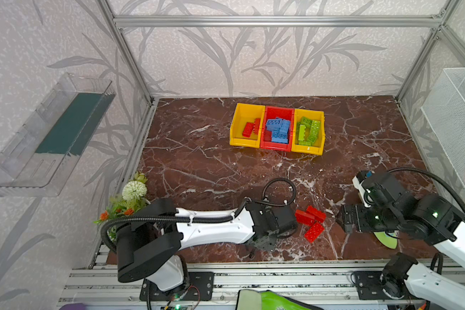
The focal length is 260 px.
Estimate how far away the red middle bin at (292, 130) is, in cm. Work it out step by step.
True size ≈ 18.5 cm
Edge pixels: (290, 152), (294, 108)
Size in the image = √((294 - 290)² + (152 - 108)²) = 44 px
Depth = focal length × true size / size in the image = 260 × 18.5 / 44 = 109.3 cm
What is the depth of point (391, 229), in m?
0.574
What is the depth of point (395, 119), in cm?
115.9
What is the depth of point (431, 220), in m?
0.468
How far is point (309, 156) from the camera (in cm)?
103.3
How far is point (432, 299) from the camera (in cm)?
58.4
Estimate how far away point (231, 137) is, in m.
1.035
